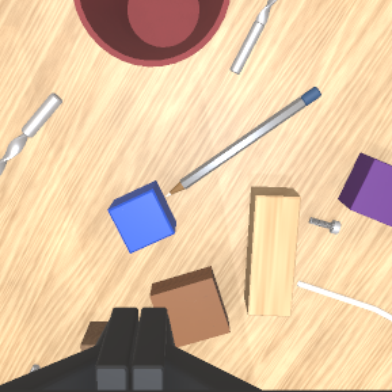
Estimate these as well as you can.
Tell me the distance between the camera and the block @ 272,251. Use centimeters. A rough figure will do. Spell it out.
Thirty-seven centimetres.
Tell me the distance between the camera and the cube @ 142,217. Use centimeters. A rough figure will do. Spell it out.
Thirty-six centimetres.
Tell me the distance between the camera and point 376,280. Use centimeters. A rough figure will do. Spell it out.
Forty-one centimetres.
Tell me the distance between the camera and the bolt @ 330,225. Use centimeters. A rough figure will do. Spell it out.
Thirty-nine centimetres.
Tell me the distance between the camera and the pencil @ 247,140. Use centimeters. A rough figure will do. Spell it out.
Thirty-eight centimetres.
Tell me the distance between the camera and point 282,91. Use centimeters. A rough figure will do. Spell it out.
Thirty-eight centimetres.
